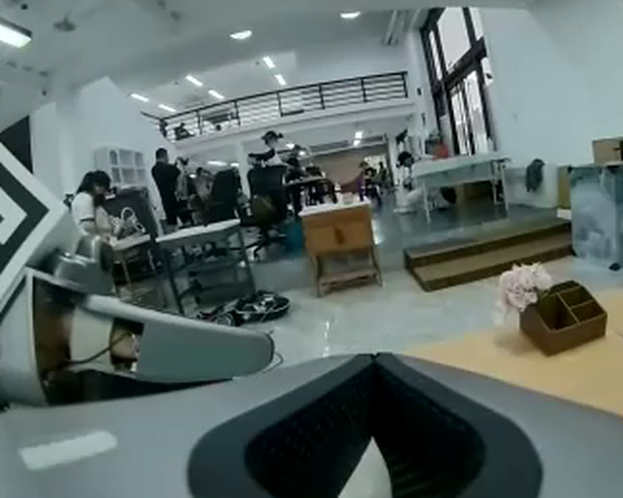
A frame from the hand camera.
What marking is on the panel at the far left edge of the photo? Bold black and white angular shapes
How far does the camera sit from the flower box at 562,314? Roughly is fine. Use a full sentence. The z-distance from the camera to the flower box at 562,314 is 59 cm.
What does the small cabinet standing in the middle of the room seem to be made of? It seems to be made of wood.
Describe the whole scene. This is a bright, spacious indoor workspace with white walls, tall windows and a railed upper level. Several people are working or standing among tables and chairs in the background. Closer to the camera are a light wooden tabletop and some grey equipment.
